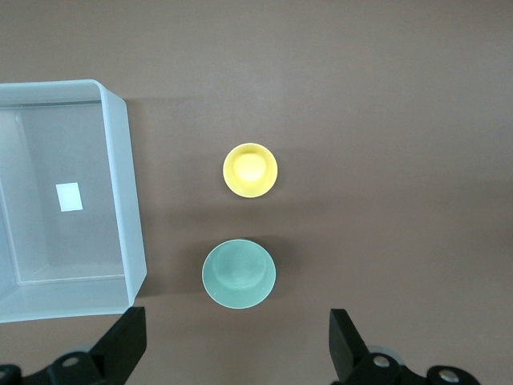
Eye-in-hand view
(1) For my lab report, what is the width of the pale green bowl @ (239, 270)? No need to be exact.
Solution: 123 millimeters.
(2) Tell me the distance from the viewpoint to the pale green bowl @ (239, 270). No need to be exact.
Solution: 552 millimeters.
(3) Can you tell how far the yellow cup @ (250, 168) is from the camera? No need to be exact.
Solution: 506 millimeters.
(4) Planning a pinch grasp on the yellow cup @ (250, 168): how wide is it? No need to be exact.
Solution: 85 millimeters.
